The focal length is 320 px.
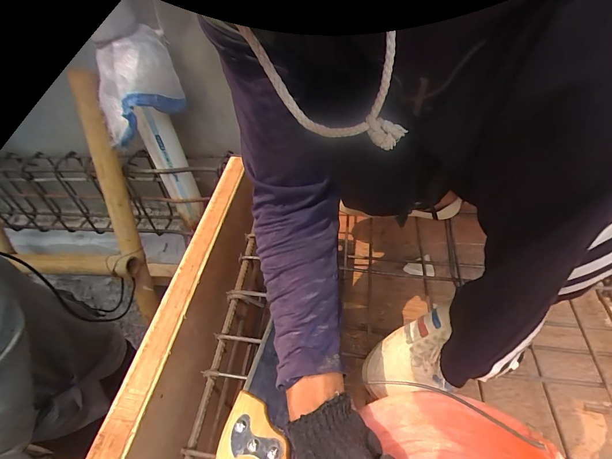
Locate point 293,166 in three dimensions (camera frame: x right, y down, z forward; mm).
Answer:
(-14, -65, 338)

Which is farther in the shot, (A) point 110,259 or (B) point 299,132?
(A) point 110,259

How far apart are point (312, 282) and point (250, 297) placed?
0.23m

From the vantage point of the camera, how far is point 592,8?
14.7 cm

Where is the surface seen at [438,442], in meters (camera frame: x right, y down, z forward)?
(0.137, 0.220, 0.335)

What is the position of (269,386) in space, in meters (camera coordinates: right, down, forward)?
(-0.048, 0.207, 0.429)

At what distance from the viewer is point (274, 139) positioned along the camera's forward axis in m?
0.32

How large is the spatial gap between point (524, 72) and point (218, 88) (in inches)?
30.95

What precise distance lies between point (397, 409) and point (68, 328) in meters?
0.65

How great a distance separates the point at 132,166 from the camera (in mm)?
904

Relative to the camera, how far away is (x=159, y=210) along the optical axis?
1142 millimetres

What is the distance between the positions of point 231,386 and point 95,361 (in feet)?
1.48

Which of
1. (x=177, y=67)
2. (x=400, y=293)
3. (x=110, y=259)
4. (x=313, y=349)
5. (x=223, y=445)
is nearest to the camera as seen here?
(x=313, y=349)

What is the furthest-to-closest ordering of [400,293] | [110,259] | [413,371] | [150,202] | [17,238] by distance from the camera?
1. [17,238]
2. [150,202]
3. [110,259]
4. [400,293]
5. [413,371]

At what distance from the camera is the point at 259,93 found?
1.014ft

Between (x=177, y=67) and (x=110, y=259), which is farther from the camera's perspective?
(x=110, y=259)

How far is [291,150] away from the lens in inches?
12.85

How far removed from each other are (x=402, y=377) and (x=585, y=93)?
370mm

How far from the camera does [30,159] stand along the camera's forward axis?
40.87 inches

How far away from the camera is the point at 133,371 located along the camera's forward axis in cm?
42.7

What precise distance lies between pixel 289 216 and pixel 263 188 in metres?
0.04

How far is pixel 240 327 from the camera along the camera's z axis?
61.0cm

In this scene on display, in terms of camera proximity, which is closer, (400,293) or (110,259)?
(400,293)
